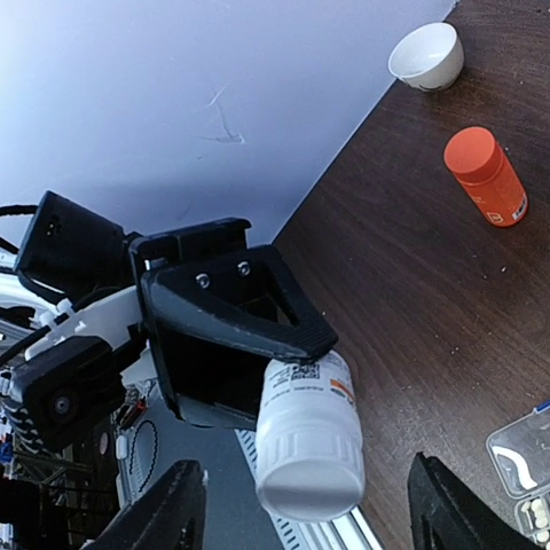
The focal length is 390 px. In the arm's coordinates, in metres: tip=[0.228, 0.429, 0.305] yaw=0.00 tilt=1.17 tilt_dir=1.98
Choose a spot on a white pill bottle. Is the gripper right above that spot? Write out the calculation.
White pill bottle: at (311, 480)
Where the gripper would land: (306, 479)
Gap right in the picture ≈ 0.003 m
Gap up in the picture ≈ 0.000 m
Picture right, in the arm's axes = (cos(yaw), sin(yaw)) = (cos(0.00), sin(0.00)) = (1.000, 0.000)
Picture up, in the arm's axes = (-sin(yaw), cos(yaw)) = (0.000, 1.000)
Move = gap right * picture right + gap up * picture up = 0.003 * (1.000, 0.000) + 0.000 * (0.000, 1.000) = (0.003, 0.000) m
Target = tip + move = (0.228, 0.429) + (0.003, 0.000) = (0.231, 0.429) m
Distance to move = sqrt(0.003^2 + 0.000^2) = 0.003 m
Lined up (within 0.02 m)? 0.003 < 0.02, so yes
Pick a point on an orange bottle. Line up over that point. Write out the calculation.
Orange bottle: at (476, 160)
Where the gripper would land: (306, 479)
Gap right in the picture ≈ 0.047 m
Gap up in the picture ≈ 0.242 m
Picture right, in the arm's axes = (cos(yaw), sin(yaw)) = (cos(0.00), sin(0.00)) = (1.000, 0.000)
Picture up, in the arm's axes = (-sin(yaw), cos(yaw)) = (0.000, 1.000)
Move = gap right * picture right + gap up * picture up = 0.047 * (1.000, 0.000) + 0.242 * (0.000, 1.000) = (0.047, 0.242) m
Target = tip + move = (0.228, 0.429) + (0.047, 0.242) = (0.275, 0.671) m
Distance to move = sqrt(0.047^2 + 0.242^2) = 0.247 m
Already lined up (within 0.02 m)? 0.247 >= 0.02, so no
